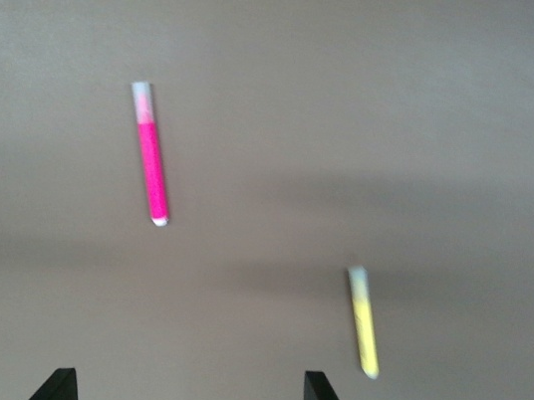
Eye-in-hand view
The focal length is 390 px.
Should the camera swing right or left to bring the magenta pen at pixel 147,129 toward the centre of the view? left
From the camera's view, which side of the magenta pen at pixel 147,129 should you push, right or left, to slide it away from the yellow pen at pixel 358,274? right
